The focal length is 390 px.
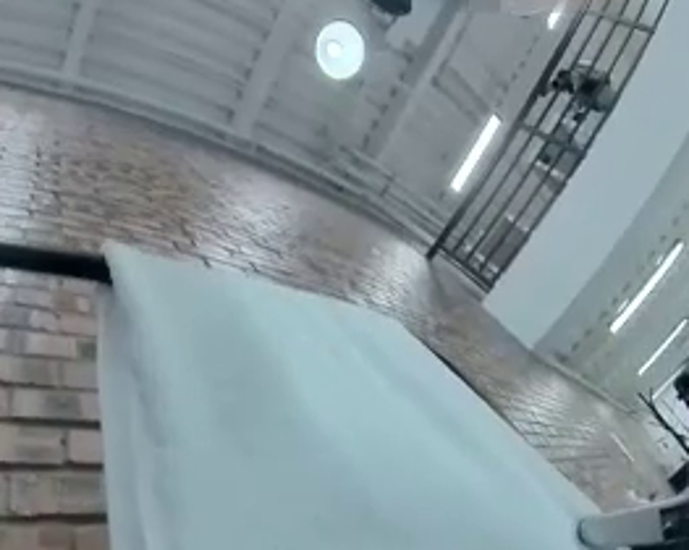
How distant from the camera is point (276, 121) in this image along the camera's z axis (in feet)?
16.07

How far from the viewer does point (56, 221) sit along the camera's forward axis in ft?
2.51

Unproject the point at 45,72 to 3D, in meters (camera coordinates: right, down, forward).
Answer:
(-2.440, -2.105, 3.016)

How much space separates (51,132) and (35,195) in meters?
0.97

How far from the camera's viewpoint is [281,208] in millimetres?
2267

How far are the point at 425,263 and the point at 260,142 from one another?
8.050ft

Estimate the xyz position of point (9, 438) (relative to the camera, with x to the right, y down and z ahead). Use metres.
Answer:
(-0.331, 0.146, 0.276)

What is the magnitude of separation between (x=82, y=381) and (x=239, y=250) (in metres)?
0.84

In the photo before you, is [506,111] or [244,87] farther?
[506,111]

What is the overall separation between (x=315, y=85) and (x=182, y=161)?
10.836 feet

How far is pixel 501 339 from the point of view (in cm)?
286.2

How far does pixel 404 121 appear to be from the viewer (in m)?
5.73

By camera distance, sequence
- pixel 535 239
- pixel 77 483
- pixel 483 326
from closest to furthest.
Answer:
pixel 77 483
pixel 483 326
pixel 535 239

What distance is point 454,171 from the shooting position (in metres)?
6.66

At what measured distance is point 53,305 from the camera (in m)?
0.51

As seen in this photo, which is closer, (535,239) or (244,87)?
(535,239)

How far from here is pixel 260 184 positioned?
107.43 inches
